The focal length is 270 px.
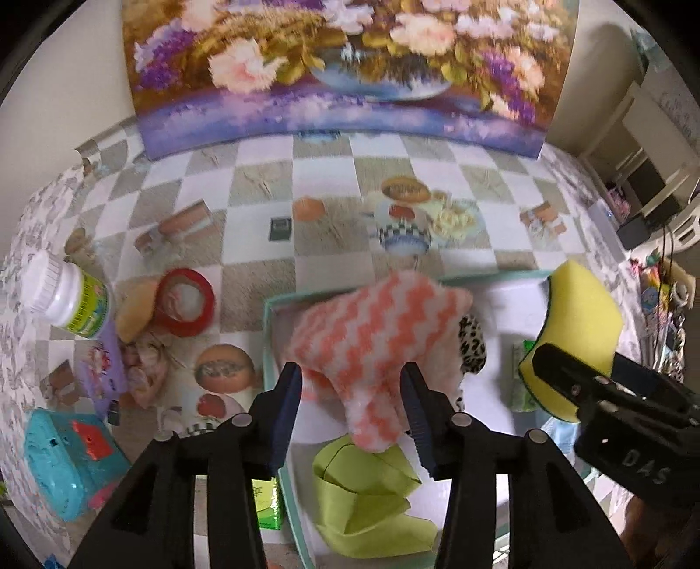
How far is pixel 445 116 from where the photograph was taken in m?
0.276

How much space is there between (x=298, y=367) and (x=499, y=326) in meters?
0.198

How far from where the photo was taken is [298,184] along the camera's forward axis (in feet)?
0.836

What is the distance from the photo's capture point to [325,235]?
9.38 inches

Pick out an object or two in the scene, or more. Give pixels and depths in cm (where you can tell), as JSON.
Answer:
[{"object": "red tape roll", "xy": [186, 301], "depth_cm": 20.6}, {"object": "teal toy", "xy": [66, 464]}, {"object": "pink-and-white zigzag fluffy sock", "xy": [376, 336], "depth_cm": 13.6}, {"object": "lime-green cloth", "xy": [372, 503], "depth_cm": 15.7}, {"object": "green label", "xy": [66, 301]}, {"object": "teal-rimmed white tray", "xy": [267, 332], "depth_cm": 17.7}]

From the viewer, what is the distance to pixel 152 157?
25.2 cm

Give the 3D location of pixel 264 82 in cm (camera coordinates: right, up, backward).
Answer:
(-9.6, 24.7, -21.8)

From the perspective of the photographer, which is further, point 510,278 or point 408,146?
point 408,146

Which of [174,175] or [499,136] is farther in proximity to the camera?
[499,136]

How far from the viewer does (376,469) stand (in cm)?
17.5

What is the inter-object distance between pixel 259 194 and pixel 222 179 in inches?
2.19

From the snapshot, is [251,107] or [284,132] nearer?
[251,107]

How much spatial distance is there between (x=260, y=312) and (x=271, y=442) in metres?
0.153

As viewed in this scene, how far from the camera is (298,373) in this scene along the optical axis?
110 mm

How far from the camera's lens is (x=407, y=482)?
17.1cm

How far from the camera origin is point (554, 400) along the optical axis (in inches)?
4.37

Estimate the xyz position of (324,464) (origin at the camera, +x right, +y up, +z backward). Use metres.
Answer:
(-0.018, -0.119, -0.169)

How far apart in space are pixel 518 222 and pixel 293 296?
10.87 inches
